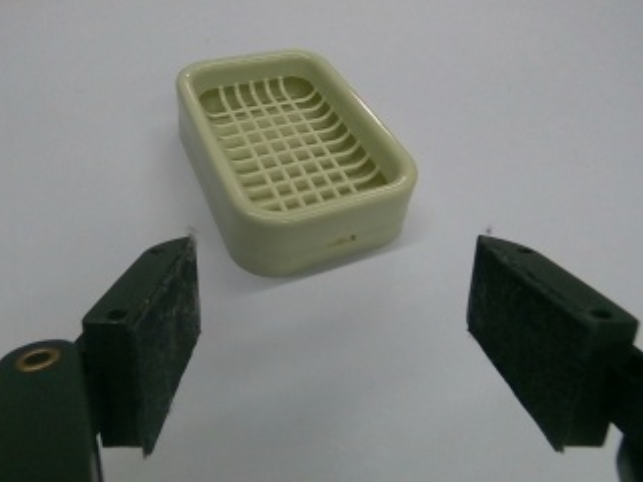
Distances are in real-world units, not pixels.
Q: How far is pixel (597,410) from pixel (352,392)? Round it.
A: 10 centimetres
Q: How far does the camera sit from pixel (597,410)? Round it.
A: 7 centimetres
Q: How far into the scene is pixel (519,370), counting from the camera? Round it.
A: 9 centimetres
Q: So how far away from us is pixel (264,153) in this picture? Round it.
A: 22 centimetres
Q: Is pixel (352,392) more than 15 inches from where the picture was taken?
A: nope
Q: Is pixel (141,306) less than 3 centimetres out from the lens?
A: nope
